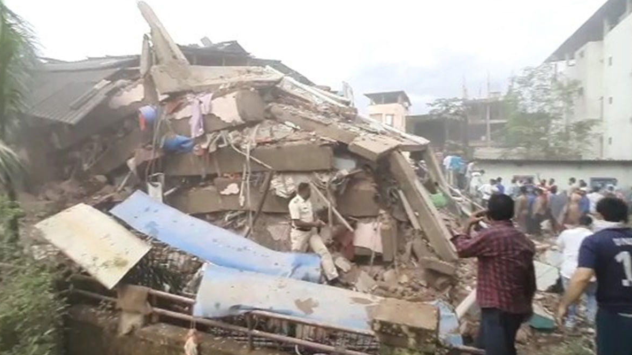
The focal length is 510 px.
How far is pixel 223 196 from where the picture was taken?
8097 millimetres

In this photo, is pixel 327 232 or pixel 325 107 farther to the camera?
pixel 325 107

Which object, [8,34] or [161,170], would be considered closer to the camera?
[8,34]

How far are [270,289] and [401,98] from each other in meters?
30.4

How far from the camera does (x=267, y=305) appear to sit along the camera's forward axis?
13.7 ft

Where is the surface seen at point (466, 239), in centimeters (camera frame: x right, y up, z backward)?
(102, -42, -347)

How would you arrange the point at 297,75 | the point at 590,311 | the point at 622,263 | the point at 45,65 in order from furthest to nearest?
the point at 297,75 → the point at 45,65 → the point at 590,311 → the point at 622,263

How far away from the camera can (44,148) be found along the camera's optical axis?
9887 millimetres

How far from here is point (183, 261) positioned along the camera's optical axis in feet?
19.3

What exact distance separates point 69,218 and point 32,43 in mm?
2833

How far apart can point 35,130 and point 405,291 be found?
747 cm

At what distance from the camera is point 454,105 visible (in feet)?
85.7

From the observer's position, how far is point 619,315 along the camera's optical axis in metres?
3.25

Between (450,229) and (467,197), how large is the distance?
3.86 metres

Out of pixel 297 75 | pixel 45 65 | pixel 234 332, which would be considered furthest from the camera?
pixel 297 75

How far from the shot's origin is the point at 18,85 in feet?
20.9

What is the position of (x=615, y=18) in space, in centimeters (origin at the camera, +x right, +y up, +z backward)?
(1549, 820, -2666)

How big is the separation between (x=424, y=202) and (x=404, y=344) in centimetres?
404

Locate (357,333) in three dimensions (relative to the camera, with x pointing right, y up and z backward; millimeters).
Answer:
(305, -1157, -3785)

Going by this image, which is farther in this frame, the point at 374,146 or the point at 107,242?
the point at 374,146

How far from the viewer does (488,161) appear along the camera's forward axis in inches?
700

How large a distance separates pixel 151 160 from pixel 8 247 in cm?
352

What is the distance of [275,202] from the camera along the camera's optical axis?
25.3 ft
